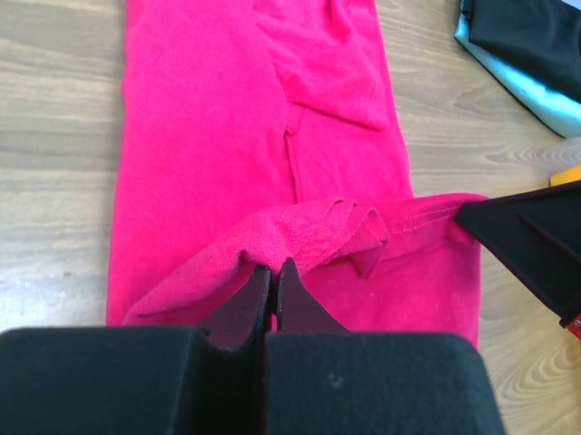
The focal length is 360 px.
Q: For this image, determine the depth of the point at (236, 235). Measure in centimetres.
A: 14.1 cm.
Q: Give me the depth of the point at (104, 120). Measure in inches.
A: It's roughly 7.6 in from the lens.
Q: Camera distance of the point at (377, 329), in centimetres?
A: Roughly 22.3 cm from the viewpoint.
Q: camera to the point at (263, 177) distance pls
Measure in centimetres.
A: 21.4 cm.
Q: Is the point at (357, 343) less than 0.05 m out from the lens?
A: Yes
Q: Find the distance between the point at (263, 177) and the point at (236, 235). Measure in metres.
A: It comes to 0.080 m.
